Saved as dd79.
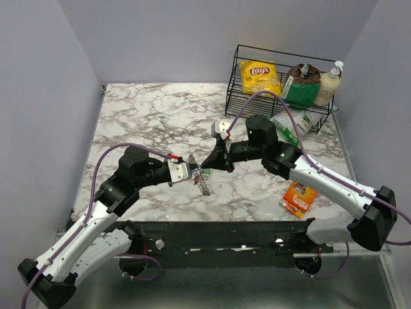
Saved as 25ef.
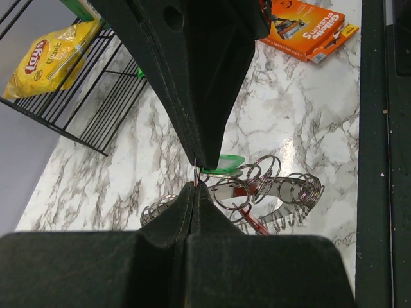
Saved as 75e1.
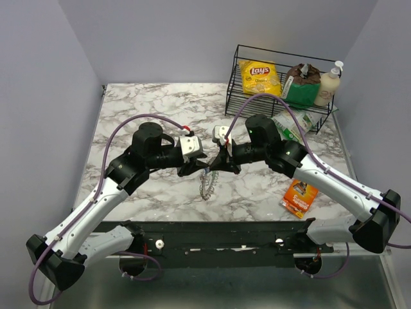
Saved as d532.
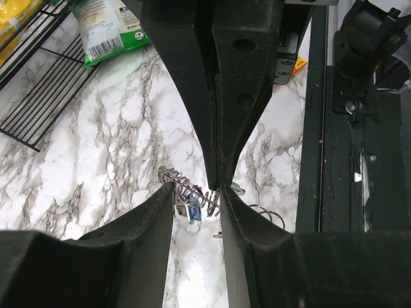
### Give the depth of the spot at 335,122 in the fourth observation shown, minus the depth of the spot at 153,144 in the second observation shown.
-3.2in

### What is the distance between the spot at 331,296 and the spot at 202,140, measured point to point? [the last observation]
about 4.7in

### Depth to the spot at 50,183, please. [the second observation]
about 24.2in

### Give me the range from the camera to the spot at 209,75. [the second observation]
about 5.1in

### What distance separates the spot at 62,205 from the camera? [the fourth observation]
about 17.5in

